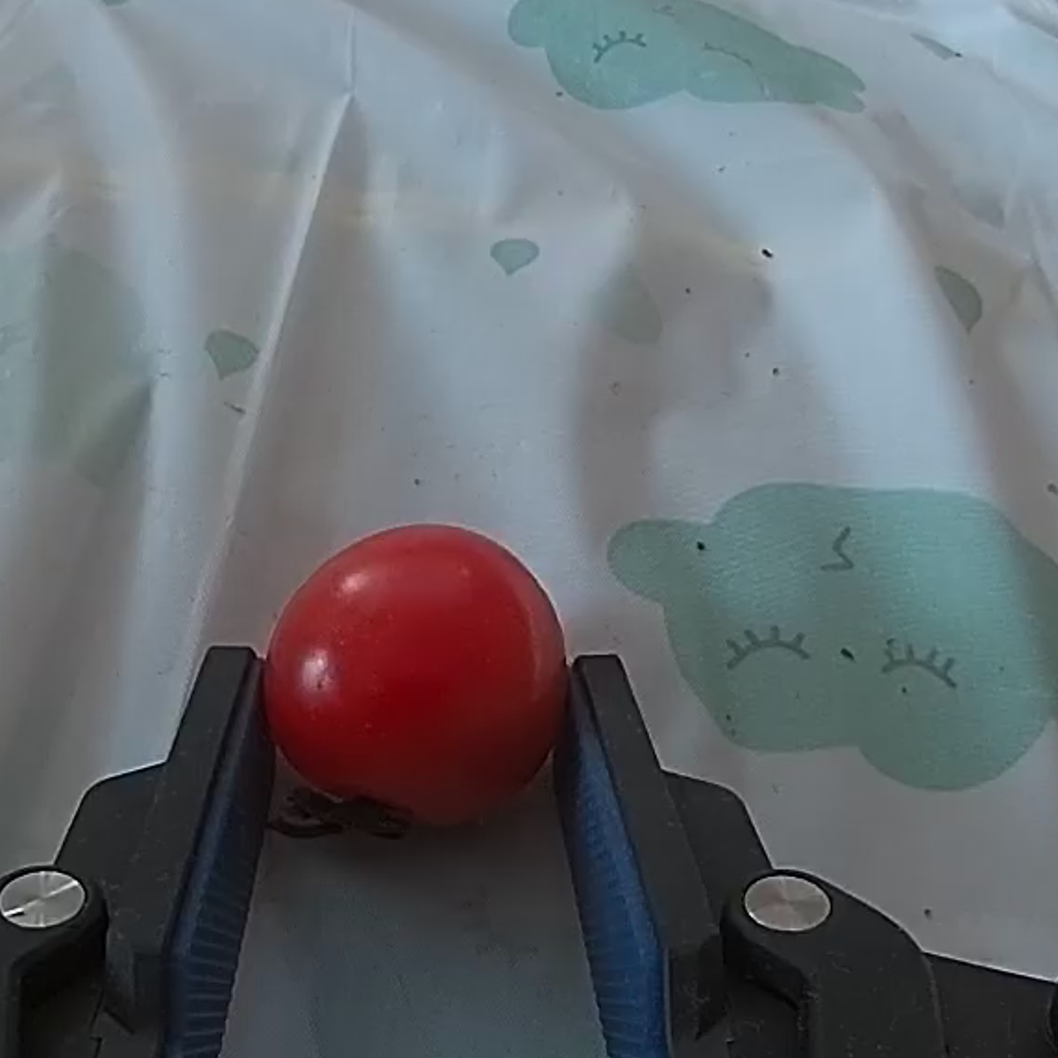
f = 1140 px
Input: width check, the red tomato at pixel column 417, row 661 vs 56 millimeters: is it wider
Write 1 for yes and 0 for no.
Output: 0
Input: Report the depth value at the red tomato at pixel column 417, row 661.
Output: Roughly 105 millimeters
